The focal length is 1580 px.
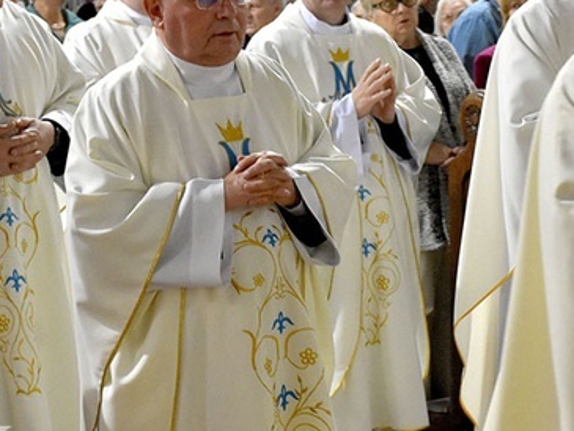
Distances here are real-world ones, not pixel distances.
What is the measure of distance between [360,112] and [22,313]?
4.31ft

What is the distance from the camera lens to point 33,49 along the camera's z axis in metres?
5.05

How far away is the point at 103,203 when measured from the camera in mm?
3826

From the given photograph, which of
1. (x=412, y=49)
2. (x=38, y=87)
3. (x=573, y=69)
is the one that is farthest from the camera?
(x=412, y=49)

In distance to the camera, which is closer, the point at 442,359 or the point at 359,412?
the point at 359,412

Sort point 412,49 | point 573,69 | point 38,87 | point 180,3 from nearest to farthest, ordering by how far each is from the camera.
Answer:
point 573,69 < point 180,3 < point 38,87 < point 412,49

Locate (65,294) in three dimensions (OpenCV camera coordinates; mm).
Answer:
(-701, 251, 5040)

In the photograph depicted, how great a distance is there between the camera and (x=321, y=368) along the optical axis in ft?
13.3

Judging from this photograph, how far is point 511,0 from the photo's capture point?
259 inches

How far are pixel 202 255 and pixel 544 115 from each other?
1.05m

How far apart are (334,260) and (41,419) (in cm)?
131

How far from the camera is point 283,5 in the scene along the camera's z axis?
284 inches

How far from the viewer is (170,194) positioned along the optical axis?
3793 millimetres

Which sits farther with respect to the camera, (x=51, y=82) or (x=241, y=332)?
(x=51, y=82)

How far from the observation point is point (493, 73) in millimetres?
5155

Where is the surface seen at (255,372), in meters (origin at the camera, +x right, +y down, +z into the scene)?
(-0.08, 0.39, 3.91)

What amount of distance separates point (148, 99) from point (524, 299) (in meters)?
1.20

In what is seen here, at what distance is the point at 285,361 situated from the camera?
399 cm

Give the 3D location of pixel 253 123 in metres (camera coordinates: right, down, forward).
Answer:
(-0.08, -0.23, 3.99)

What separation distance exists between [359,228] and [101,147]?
69.8 inches

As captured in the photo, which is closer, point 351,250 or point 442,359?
point 351,250

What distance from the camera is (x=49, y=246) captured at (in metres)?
5.00

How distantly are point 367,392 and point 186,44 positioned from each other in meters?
1.90
